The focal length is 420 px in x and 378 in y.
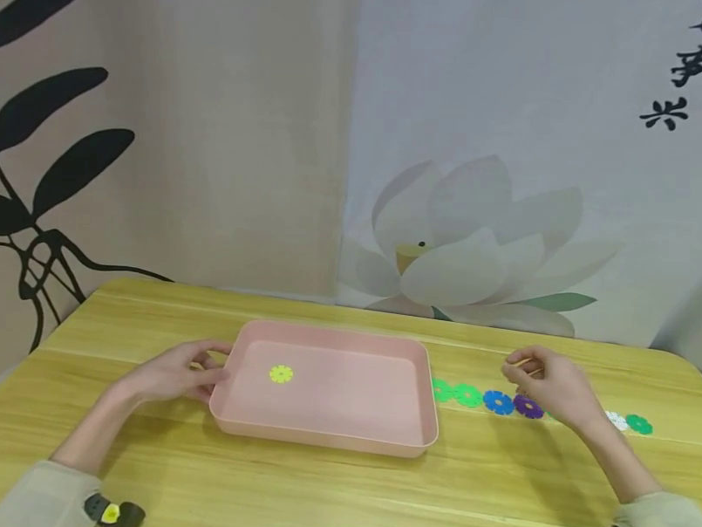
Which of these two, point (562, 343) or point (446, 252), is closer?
point (446, 252)

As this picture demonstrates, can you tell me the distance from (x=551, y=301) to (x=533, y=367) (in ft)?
0.596

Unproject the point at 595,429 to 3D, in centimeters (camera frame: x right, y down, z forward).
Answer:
(23.7, 17.8, 41.4)

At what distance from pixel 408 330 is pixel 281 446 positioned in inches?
11.55

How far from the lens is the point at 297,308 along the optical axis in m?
0.699

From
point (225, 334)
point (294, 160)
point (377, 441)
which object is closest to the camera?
point (377, 441)

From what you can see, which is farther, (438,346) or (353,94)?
(438,346)

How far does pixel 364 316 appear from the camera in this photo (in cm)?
69.8

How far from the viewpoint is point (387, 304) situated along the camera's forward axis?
28.05 inches

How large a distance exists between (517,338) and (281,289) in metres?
0.408

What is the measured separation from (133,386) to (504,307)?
553 millimetres

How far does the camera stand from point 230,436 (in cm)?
48.0

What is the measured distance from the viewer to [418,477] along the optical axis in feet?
1.529

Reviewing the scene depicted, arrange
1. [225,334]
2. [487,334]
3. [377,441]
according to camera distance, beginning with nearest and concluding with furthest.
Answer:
[377,441]
[225,334]
[487,334]

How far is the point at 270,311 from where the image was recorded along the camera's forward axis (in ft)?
2.244

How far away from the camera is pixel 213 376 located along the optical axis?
482mm

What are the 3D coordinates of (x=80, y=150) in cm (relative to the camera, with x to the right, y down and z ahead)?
(-35.7, -16.5, 53.8)

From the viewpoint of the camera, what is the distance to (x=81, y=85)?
49.9 cm

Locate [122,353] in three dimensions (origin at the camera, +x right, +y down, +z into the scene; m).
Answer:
(-0.316, 0.138, 0.564)

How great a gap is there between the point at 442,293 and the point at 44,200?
1.953ft

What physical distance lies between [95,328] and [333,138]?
455 mm

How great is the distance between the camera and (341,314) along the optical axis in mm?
696

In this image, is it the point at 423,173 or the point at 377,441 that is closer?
the point at 377,441
